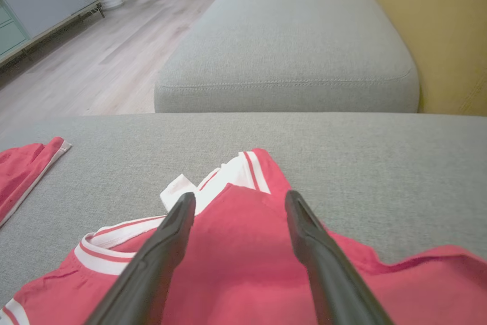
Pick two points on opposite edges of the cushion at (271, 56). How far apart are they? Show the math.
Physical size: about 50.2 cm
Edge pixels: (171, 56), (410, 56)
Apparent size = 410 - 171 = 239 px
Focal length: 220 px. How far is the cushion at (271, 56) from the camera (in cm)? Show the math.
Depth = focal length * physical size / apparent size = 220 * 50.2 / 239 = 46.2 cm
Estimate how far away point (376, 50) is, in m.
0.409
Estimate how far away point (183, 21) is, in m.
1.819
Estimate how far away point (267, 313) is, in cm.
11.6
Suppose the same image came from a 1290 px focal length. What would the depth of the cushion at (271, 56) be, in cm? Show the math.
Depth = focal length * physical size / apparent size = 1290 * 50.2 / 239 = 271.0 cm
